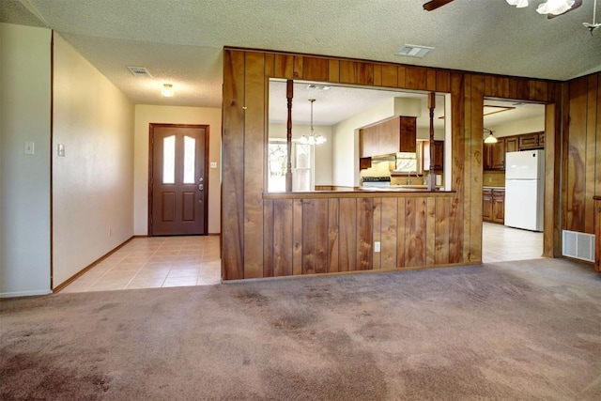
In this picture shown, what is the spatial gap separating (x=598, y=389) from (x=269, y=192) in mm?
2809

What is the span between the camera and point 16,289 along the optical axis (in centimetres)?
291

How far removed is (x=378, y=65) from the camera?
12.4ft

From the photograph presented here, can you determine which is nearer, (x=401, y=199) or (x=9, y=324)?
(x=9, y=324)

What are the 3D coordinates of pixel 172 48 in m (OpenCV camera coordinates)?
(-1.30, -1.54, 3.34)

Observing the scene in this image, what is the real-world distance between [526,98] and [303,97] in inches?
122

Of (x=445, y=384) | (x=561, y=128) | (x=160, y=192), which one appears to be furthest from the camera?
(x=160, y=192)

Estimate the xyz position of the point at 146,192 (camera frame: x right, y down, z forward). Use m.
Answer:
(-2.80, -0.15, 6.01)

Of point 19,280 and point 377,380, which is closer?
point 377,380

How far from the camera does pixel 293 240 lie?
358cm

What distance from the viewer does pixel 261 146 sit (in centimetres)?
343

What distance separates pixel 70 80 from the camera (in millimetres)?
3316

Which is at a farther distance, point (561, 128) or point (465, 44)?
point (561, 128)

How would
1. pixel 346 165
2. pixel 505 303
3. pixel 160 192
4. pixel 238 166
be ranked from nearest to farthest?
pixel 505 303 → pixel 238 166 → pixel 160 192 → pixel 346 165

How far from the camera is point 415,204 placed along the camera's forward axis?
396 centimetres

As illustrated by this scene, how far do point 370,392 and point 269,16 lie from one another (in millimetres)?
2794

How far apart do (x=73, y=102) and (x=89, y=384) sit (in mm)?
2866

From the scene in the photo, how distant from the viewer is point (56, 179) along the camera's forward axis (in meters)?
3.05

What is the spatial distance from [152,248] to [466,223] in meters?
4.47

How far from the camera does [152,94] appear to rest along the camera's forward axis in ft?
16.9

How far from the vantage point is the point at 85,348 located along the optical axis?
2025 millimetres

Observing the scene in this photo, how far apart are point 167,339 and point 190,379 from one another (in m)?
0.53

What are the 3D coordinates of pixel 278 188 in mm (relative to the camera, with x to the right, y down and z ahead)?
(-534, -296, 7973)
